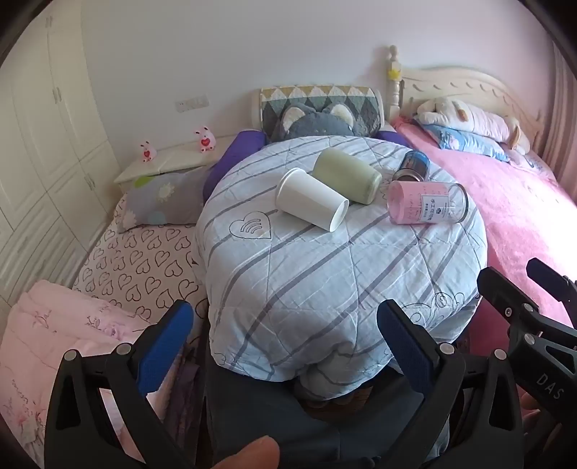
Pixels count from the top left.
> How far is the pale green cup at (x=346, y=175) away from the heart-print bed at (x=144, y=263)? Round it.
roughly 97cm
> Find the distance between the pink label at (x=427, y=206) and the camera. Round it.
roughly 28cm
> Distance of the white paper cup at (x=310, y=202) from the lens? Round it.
roughly 30cm
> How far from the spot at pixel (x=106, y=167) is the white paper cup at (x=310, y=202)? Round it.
roughly 206cm
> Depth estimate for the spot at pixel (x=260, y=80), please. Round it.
roughly 114cm
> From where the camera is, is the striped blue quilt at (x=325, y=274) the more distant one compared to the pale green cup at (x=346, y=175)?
no
